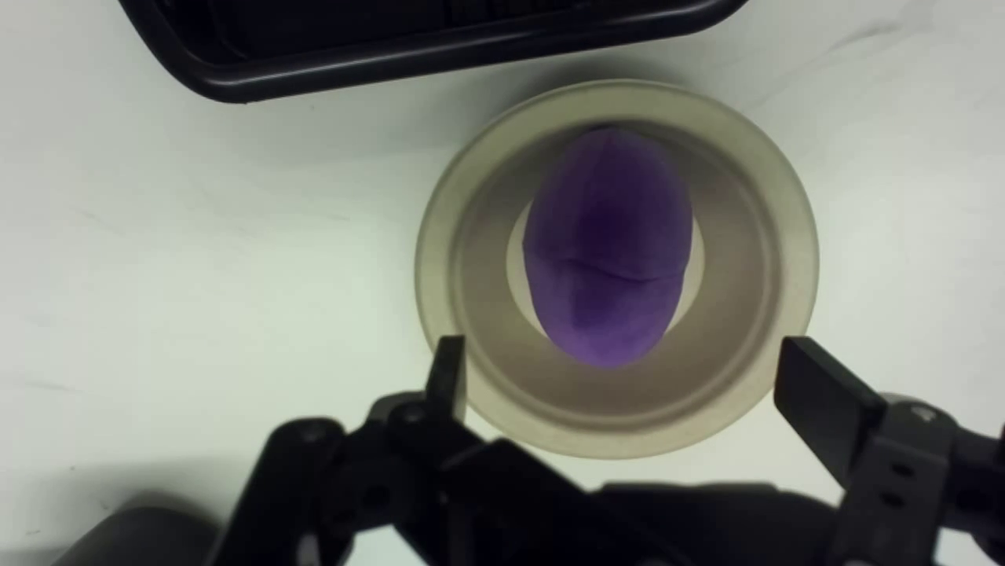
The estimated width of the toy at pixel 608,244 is 5.8 cm.
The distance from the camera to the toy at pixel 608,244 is 18.9 cm.
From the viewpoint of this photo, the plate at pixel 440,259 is 24.3 cm away.
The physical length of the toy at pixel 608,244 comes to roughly 8.3 cm.
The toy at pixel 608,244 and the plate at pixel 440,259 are 8.1 cm apart.
